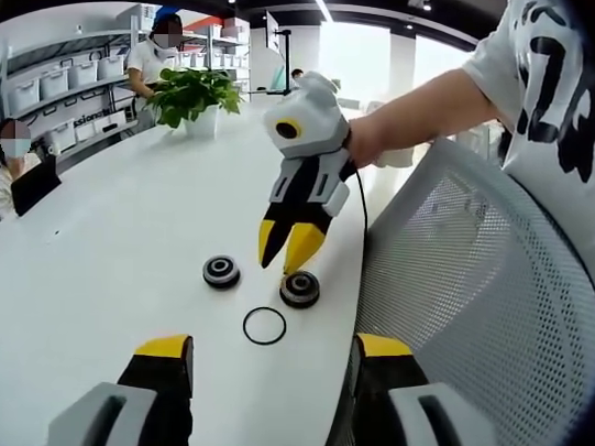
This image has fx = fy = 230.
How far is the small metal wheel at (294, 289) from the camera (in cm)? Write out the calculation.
Actual size: about 4.2 cm
Edges: (279, 289), (319, 289)
Size in the image = 319 - 279 = 40 px
Depth = focal length * actual size / size in the image = 230 * 4.2 / 40 = 24.1 cm
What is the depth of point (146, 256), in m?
0.299
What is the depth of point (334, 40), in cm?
377.6
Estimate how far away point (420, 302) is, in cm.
19.8
